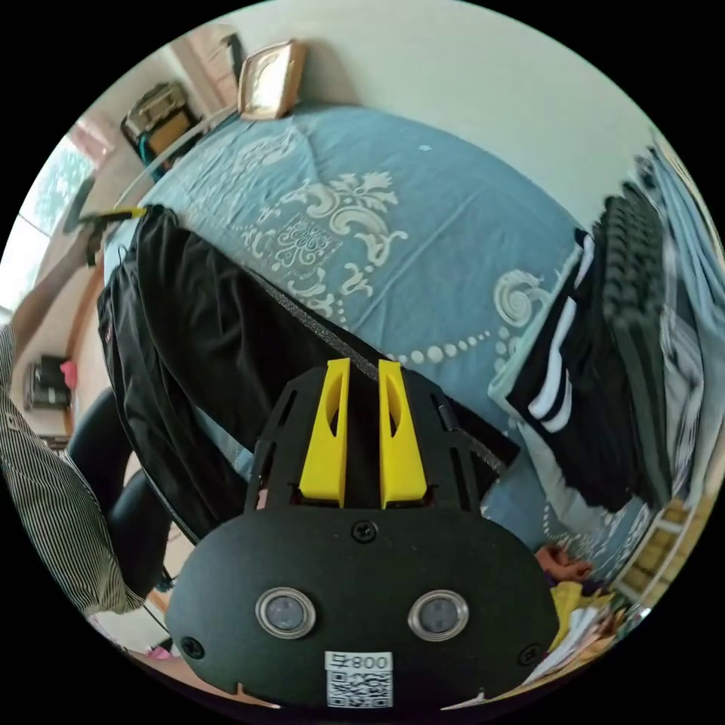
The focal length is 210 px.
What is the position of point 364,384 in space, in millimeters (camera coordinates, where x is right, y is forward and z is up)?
(0, 248, -19)

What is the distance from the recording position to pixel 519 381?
0.662 feet

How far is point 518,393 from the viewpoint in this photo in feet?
0.63

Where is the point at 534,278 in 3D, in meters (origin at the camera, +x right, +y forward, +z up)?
(0.274, 0.258, 0.145)

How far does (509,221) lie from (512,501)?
1.490 ft

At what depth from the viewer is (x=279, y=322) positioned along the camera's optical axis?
26.9cm

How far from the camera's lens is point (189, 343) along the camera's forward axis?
277 mm

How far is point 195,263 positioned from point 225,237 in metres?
0.08

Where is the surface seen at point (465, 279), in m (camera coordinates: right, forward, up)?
(0.144, 0.267, 0.126)

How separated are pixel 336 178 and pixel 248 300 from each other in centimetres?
29.0

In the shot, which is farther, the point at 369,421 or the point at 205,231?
the point at 205,231

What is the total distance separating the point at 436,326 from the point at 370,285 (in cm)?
10.6

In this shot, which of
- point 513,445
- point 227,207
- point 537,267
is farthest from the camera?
point 227,207

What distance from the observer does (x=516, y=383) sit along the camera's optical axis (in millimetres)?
202

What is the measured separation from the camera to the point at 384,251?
282mm

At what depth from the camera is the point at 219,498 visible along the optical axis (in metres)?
0.23

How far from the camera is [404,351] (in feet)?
0.86

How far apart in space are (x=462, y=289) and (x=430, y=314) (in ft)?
0.21

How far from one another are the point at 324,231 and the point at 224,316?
204 millimetres

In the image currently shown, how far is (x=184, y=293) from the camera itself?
0.29 m

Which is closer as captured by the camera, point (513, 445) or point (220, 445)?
point (513, 445)

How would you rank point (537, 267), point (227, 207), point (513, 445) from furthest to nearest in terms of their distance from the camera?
point (227, 207), point (537, 267), point (513, 445)
